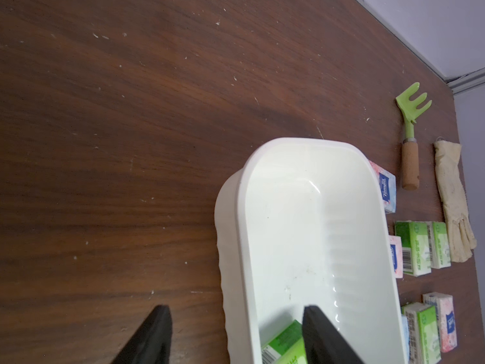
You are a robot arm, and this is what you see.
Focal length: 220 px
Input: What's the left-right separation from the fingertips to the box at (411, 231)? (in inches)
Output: 10.0 right
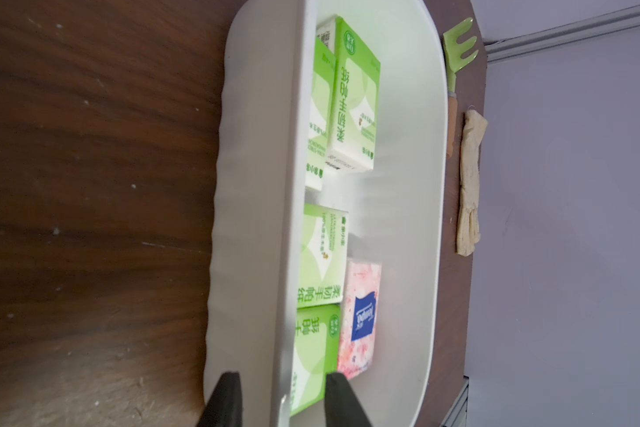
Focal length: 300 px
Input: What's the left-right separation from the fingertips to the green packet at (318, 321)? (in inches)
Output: 0.6 right
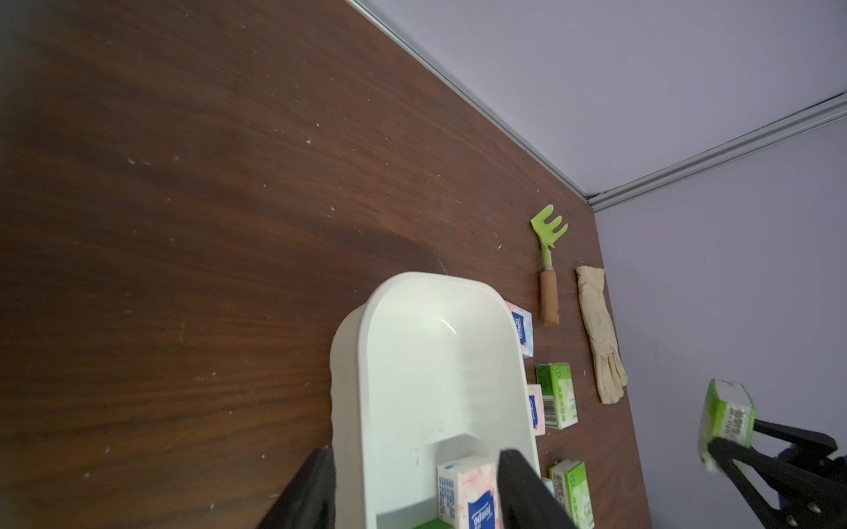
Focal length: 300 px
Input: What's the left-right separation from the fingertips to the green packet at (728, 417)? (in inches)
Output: 11.1 right
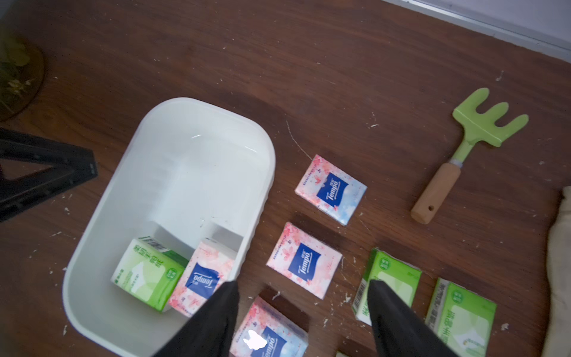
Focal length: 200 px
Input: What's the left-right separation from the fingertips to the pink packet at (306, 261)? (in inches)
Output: 0.5 right
